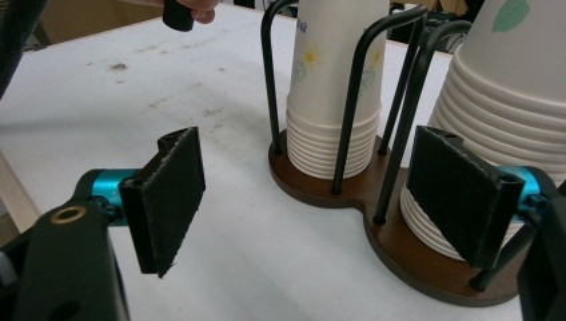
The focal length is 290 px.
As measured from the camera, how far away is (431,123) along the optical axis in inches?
6.33

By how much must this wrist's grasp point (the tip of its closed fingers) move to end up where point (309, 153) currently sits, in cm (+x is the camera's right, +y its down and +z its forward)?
(1.1, -1.2, 10.5)

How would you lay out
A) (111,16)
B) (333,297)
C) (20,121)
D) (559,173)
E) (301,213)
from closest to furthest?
(559,173) < (333,297) < (301,213) < (20,121) < (111,16)

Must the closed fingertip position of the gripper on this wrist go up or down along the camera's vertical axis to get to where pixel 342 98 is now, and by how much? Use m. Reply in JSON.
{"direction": "up", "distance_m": 0.046}

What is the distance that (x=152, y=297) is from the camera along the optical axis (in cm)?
17.2

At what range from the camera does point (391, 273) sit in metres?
0.179

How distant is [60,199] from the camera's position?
233mm

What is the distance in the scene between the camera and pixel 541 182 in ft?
0.241

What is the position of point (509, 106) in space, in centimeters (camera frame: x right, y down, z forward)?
(8.9, -2.1, 11.3)

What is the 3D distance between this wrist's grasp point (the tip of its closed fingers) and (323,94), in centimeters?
9.0

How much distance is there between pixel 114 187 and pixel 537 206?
109mm

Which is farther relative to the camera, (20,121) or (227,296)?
(20,121)

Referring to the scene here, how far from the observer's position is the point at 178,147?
0.092 meters

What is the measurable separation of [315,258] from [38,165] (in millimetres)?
266

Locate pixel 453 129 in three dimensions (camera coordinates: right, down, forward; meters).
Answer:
(0.084, -0.015, 0.142)

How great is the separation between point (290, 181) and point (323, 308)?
0.094 meters

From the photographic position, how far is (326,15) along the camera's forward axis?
0.525ft

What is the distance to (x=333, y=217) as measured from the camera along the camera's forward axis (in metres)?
0.213

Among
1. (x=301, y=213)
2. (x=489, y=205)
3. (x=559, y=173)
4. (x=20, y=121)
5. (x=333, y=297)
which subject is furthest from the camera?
(x=20, y=121)

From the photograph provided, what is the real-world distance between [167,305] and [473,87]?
7.62 inches

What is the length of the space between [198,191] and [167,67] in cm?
37.8

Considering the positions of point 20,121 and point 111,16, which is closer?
point 20,121

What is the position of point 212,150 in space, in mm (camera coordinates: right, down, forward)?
(-66, -9, 275)

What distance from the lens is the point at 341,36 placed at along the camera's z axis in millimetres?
163

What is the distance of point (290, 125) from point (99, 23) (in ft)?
6.860

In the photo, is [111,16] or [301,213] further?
[111,16]

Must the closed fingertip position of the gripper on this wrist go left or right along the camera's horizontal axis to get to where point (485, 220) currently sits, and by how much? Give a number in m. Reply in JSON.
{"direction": "right", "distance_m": 0.038}
